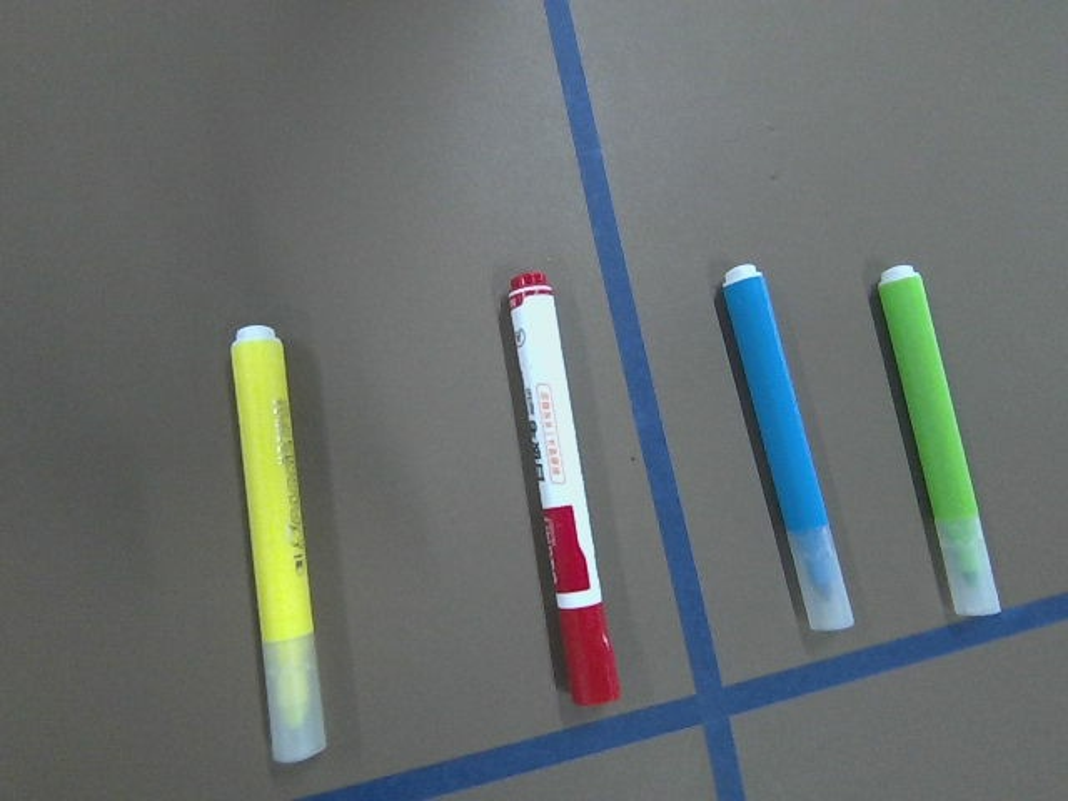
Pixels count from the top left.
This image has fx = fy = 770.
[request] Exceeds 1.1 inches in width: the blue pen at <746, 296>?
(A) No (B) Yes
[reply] (A) No
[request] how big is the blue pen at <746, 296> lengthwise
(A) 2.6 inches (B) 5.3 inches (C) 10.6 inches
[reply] (B) 5.3 inches
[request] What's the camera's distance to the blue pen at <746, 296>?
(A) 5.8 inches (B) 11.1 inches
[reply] (B) 11.1 inches
